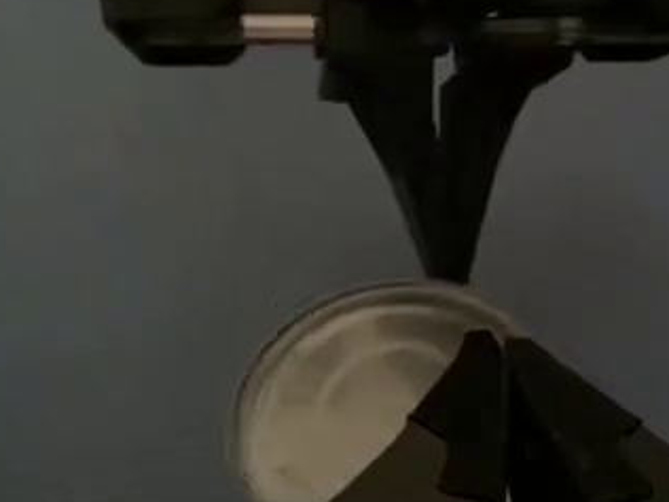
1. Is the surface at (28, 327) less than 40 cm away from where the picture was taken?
yep
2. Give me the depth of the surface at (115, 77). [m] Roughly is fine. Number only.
0.43
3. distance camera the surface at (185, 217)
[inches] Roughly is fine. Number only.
13
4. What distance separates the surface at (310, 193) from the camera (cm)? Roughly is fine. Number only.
32
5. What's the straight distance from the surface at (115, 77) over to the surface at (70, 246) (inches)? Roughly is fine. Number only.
6
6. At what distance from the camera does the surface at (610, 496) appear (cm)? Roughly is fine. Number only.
6
